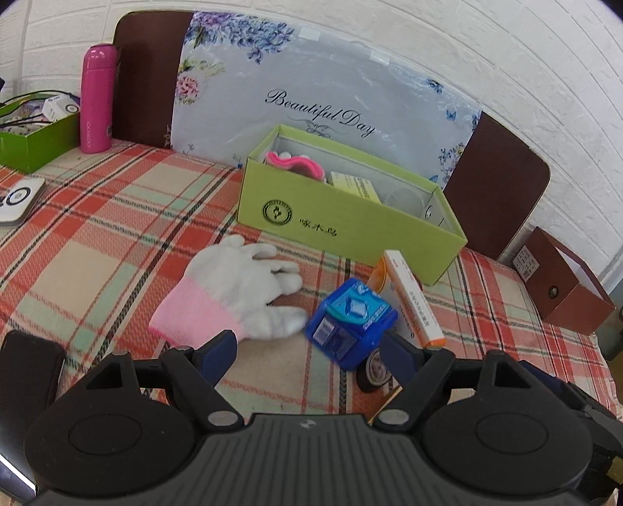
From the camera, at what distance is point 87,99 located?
31.5 cm

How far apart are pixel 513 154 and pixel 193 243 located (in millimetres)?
526

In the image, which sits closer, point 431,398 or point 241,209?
point 431,398

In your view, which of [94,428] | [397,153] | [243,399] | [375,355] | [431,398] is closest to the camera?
[94,428]

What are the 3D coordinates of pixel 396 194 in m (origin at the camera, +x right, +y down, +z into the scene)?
(0.146, -0.114, 0.452)

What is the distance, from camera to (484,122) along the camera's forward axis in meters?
0.368

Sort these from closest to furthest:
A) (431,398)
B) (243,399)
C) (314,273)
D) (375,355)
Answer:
(431,398)
(243,399)
(375,355)
(314,273)

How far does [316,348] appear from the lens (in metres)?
0.259

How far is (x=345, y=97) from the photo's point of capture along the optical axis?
378 millimetres

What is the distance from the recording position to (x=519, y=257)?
517mm

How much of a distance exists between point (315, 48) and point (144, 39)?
0.973 ft

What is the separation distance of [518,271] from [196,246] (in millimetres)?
620

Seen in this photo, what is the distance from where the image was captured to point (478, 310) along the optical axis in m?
0.380

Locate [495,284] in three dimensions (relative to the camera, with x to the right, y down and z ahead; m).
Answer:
(0.337, 0.038, 0.441)

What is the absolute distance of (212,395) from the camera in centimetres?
6.9

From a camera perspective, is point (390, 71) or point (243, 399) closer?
point (243, 399)

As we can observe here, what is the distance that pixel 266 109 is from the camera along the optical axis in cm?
39.9

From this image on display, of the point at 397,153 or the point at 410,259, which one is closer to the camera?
the point at 410,259

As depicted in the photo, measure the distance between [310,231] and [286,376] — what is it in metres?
0.175

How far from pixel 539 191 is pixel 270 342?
1.837ft

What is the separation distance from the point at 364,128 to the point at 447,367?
404 mm

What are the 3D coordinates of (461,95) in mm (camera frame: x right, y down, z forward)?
(249, -273, 364)

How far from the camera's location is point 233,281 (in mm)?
234
